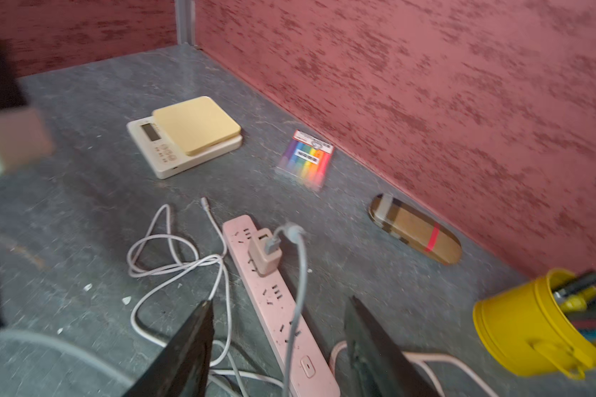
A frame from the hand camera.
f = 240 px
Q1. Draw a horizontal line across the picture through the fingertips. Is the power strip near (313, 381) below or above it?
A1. In the picture, the power strip near (313, 381) is below the fingertips.

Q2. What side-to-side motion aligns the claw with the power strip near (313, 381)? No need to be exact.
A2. About 4 cm right, I think.

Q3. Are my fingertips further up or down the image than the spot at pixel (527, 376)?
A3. The fingertips are further up in the image.

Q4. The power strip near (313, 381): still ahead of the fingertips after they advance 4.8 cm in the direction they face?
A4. yep

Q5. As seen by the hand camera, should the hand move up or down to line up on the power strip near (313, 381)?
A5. Go down to aim at the power strip near (313, 381).

